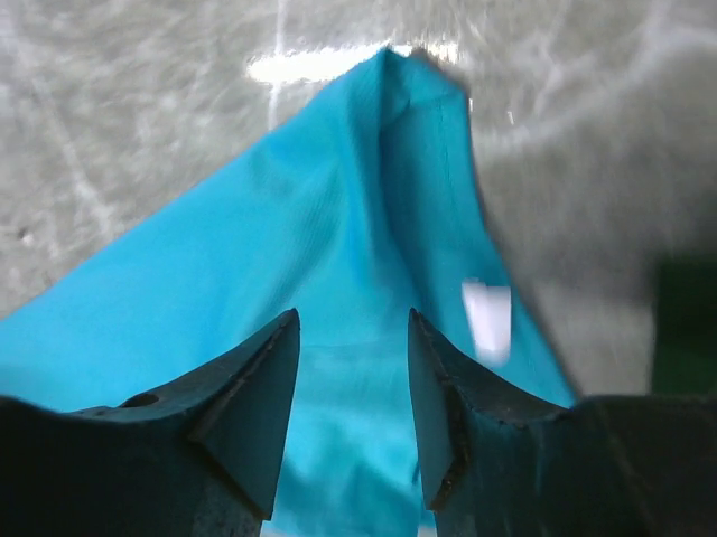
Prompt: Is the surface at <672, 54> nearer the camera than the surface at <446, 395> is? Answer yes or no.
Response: no

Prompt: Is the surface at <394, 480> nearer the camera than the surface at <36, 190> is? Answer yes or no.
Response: yes

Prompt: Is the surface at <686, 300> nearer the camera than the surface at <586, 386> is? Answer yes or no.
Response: yes

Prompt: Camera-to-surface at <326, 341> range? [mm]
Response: 206 mm

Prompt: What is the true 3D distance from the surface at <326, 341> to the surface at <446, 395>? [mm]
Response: 132 mm

